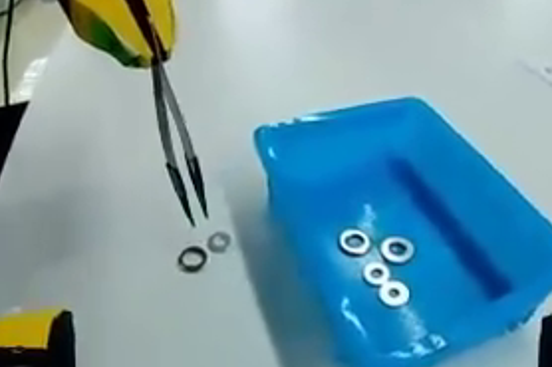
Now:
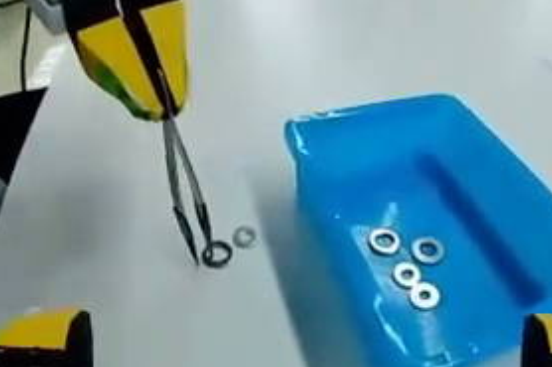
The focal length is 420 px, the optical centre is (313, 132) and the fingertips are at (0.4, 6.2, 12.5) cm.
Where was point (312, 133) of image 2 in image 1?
[281, 140]
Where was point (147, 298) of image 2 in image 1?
[127, 301]
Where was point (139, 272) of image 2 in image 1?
[119, 276]
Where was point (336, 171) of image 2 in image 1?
[306, 176]
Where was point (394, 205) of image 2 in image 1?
[364, 207]
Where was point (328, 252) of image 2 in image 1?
[299, 254]
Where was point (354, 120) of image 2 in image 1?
[323, 126]
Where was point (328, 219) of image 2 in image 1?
[299, 222]
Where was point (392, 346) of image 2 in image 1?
[362, 342]
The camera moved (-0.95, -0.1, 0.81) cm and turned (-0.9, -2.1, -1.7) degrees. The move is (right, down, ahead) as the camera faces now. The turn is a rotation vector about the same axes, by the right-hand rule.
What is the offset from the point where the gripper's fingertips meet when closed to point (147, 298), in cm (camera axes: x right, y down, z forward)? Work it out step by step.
Match in image 1: (127, 301)
Lens distortion: too large to triangulate
Depth ≈ 20.3 cm
Right of the camera ≈ -9.0 cm
Down from the camera ≈ 9.1 cm
From the fingertips = (right, down, depth) - fingertips = (-9.0, 9.1, 20.3) - (0.4, 6.2, 12.5) = (-9.4, 2.9, 7.8) cm
Between the fingers? no
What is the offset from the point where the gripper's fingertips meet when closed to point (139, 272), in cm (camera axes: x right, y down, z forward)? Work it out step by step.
Match in image 1: (119, 276)
Lens distortion: too large to triangulate
Depth ≈ 21.6 cm
Right of the camera ≈ -9.9 cm
Down from the camera ≈ 8.0 cm
From the fingertips = (right, down, depth) - fingertips = (-9.9, 8.0, 21.6) - (0.4, 6.2, 12.5) = (-10.3, 1.8, 9.1) cm
Between the fingers? no
